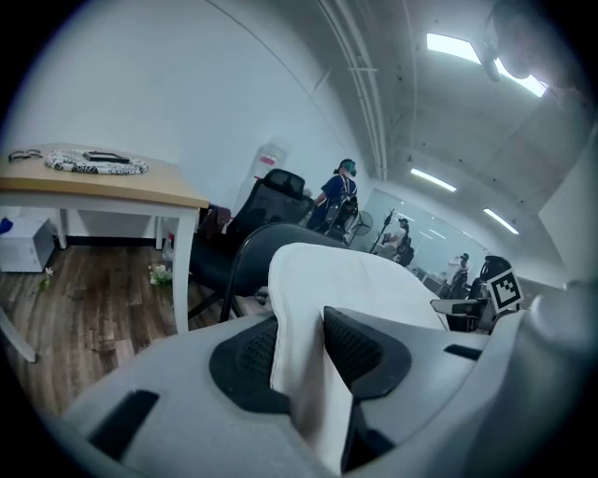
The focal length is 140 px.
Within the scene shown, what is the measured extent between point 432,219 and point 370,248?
7.207ft

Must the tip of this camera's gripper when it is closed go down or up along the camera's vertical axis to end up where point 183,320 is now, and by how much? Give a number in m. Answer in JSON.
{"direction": "down", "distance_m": 0.329}

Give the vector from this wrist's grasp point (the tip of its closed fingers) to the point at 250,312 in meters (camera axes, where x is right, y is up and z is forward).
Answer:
(-0.397, -0.481, 0.829)

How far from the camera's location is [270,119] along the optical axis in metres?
1.213

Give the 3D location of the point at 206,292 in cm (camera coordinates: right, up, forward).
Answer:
(-72.8, -39.6, 89.7)

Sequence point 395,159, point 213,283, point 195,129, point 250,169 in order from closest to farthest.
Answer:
point 213,283 → point 195,129 → point 250,169 → point 395,159

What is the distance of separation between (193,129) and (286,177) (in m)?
0.880

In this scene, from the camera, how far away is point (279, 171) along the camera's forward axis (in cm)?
104.5

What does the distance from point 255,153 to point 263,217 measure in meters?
0.839

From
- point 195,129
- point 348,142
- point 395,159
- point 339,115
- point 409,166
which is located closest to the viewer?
point 195,129

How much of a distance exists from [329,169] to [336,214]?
1.505 metres

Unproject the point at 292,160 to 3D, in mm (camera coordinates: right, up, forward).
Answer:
(-148, 1067, 1749)

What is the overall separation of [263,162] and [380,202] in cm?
417.6

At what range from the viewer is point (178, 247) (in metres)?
0.366

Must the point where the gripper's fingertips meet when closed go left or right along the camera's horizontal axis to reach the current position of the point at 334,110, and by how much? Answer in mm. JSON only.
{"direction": "right", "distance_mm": 465}

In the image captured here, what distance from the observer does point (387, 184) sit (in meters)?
4.153

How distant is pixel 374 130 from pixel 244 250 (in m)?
3.145

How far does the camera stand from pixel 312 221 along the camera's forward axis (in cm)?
157.5

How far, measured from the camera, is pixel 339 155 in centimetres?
248.2

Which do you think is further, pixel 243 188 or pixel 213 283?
pixel 243 188

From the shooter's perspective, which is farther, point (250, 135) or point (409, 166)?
point (409, 166)

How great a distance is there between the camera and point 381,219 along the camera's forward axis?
4.182 meters

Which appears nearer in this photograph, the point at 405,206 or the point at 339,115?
the point at 339,115

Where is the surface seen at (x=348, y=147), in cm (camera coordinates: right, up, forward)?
(90.6, 191.2, 255.0)

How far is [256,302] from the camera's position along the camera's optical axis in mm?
1064

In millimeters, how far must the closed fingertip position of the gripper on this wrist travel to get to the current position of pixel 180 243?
474

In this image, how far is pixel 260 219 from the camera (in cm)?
102.4
